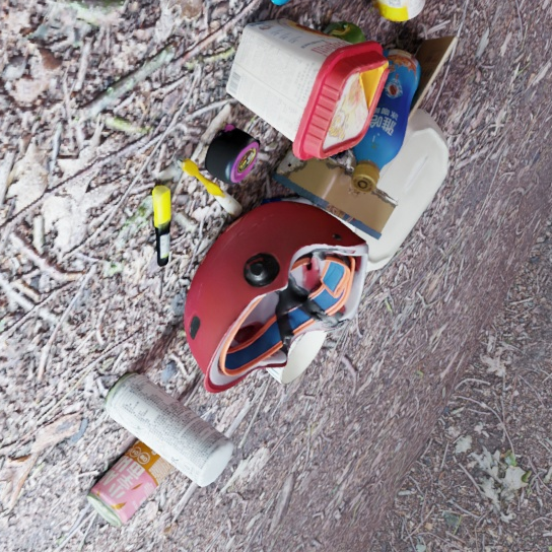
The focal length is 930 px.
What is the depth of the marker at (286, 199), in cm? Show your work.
Opposite edges: (260, 201), (313, 202)
Physical size parallel to the image plane ≈ 6.7 cm
Size in the image = √((313 − 260)² + (202 − 201)²) = 53 px
Distance from the camera = focal length × physical size ÷ size in the image = 930 × 6.7 ÷ 53 = 117.6 cm
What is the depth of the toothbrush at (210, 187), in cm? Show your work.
Opposite edges: (182, 160), (240, 214)
Physical size parallel to the image plane ≈ 8.4 cm
Size in the image = √((240 − 182)² + (214 − 160)²) = 79 px
Distance from the camera = focal length × physical size ÷ size in the image = 930 × 8.4 ÷ 79 = 98.9 cm
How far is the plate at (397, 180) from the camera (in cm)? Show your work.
Opposite edges: (446, 141), (368, 269)
Physical size parallel to the image plane ≈ 22.0 cm
Size in the image = √((446 − 368)² + (269 − 141)²) = 150 px
Distance from the camera = focal length × physical size ÷ size in the image = 930 × 22.0 ÷ 150 = 136.4 cm
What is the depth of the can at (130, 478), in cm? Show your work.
Opposite edges: (155, 452), (100, 515)
Physical size parallel to the image plane ≈ 10.3 cm
Size in the image = √((155 − 100)² + (515 − 452)²) = 84 px
Distance from the camera = focal length × physical size ÷ size in the image = 930 × 10.3 ÷ 84 = 114.0 cm
